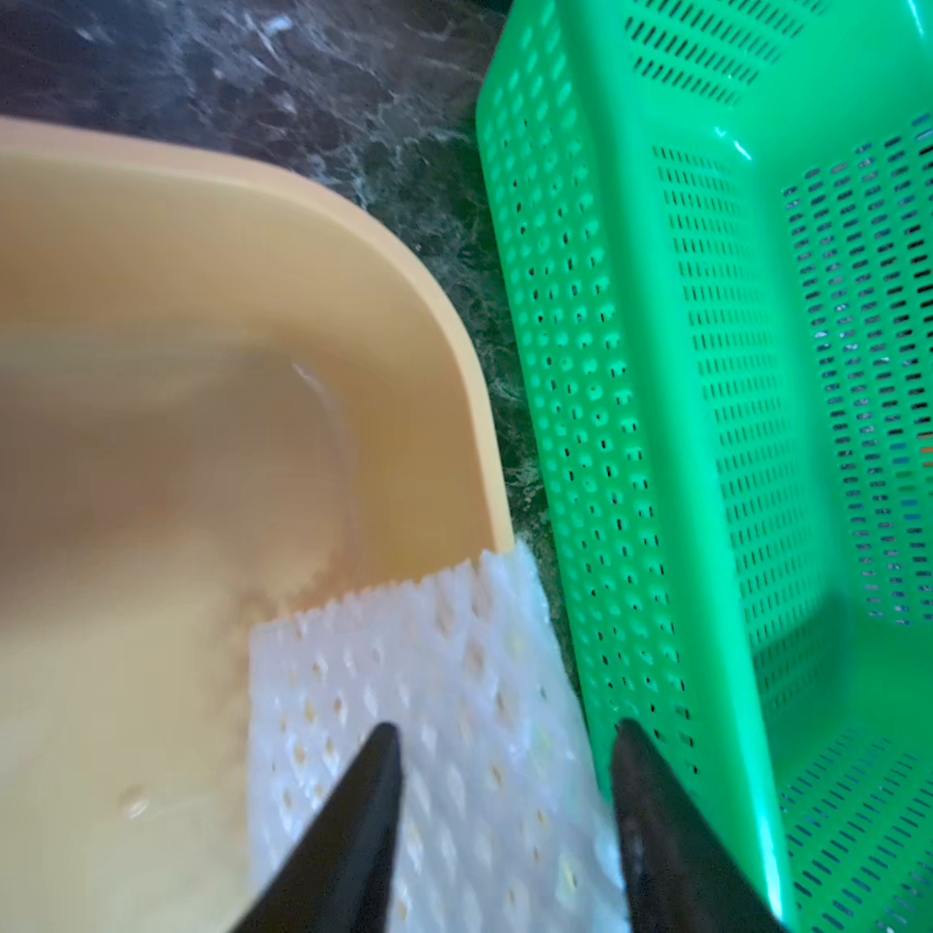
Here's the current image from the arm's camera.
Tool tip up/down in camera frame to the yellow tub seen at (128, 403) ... up
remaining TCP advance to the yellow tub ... 0.064 metres
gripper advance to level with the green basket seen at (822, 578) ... 0.175 metres
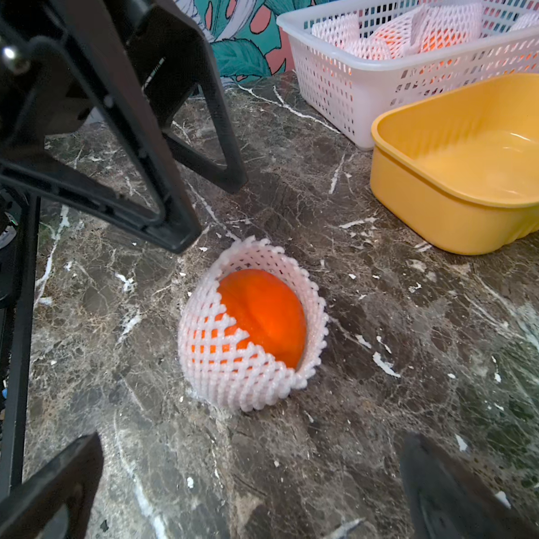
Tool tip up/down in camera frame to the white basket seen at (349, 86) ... up
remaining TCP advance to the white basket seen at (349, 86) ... 0.334 metres
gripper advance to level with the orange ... 0.088 metres
